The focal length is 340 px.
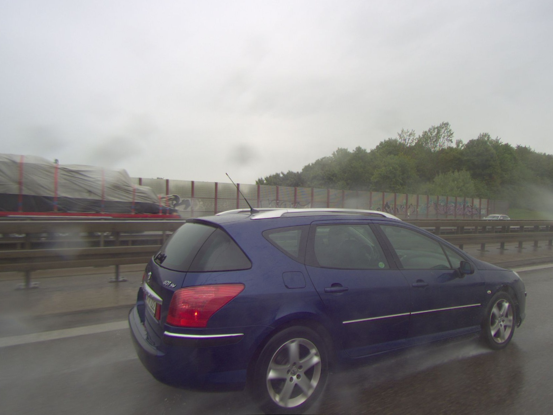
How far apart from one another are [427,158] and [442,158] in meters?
2.93

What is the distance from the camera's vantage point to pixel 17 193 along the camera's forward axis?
12.3 meters

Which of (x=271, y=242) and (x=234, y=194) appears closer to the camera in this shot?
(x=271, y=242)

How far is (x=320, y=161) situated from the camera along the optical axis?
3037 inches

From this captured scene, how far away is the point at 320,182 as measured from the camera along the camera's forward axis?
60164 millimetres

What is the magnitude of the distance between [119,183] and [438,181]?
196 ft

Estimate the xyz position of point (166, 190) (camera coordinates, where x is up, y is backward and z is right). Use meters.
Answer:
(0.72, -14.91, -4.76)

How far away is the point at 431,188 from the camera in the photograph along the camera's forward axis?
59.4 metres

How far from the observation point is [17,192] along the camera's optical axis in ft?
40.2

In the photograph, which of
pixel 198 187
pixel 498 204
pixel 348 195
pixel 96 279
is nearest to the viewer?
pixel 96 279

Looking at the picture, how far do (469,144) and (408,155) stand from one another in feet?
39.9

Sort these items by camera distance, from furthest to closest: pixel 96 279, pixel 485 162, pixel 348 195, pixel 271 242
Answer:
pixel 485 162, pixel 348 195, pixel 96 279, pixel 271 242

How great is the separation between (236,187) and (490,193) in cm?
5662

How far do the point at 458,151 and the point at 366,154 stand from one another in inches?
760

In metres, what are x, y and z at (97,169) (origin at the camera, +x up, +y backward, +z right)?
(1.44, -13.58, -7.03)

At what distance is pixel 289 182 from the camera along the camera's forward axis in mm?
65062

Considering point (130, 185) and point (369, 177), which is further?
point (369, 177)

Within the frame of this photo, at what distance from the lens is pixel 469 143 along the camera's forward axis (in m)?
68.0

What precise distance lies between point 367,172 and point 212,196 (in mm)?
41625

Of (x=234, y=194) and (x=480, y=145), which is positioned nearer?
(x=234, y=194)

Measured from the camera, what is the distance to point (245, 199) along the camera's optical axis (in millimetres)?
30592

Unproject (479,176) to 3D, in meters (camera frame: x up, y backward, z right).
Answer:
(5.98, -67.15, 40.71)

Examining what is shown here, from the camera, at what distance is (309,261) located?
2612 mm
